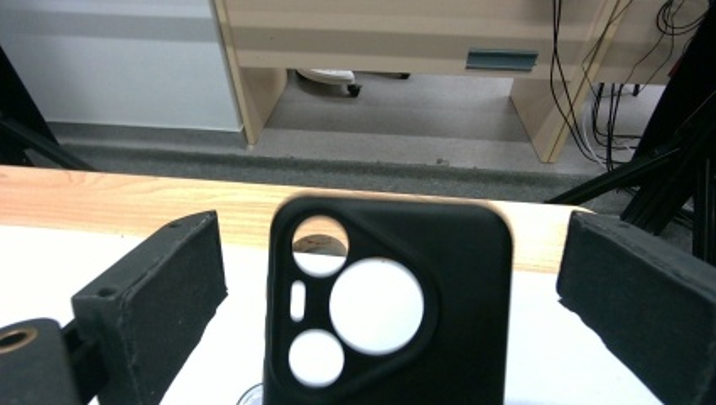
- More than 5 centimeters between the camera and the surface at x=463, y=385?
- yes
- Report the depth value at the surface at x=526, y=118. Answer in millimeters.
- The surface at x=526, y=118 sits about 1606 millimeters away.
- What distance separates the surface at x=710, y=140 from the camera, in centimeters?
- About 87.9 centimeters from the camera.
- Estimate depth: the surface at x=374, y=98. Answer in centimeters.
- It's roughly 181.1 centimeters from the lens.
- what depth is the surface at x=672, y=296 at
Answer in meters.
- Somewhere near 0.063 meters.
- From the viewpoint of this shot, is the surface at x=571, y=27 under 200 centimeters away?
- yes
